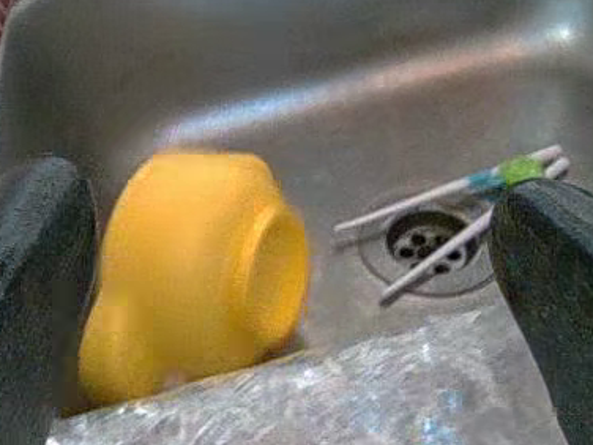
Input: Distance of the spot at pixel column 279, row 8 relative to the drain @ column 426, row 235, in mm?
Output: 168 mm
Input: Do you think the drain @ column 426, row 235 or the spot at pixel column 243, row 278 is closer to the camera?
Output: the spot at pixel column 243, row 278
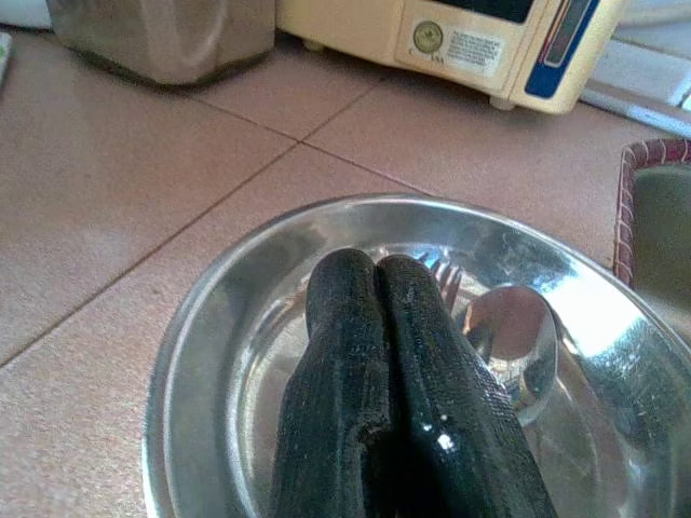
Input: Distance of the spot at pixel column 366, row 135 relative to the spot at pixel column 198, row 264, in mm?
Output: 139 mm
Input: Do you think the spot at pixel column 24, row 352 or the spot at pixel column 16, row 36 is closer to the camera?
Output: the spot at pixel column 24, row 352
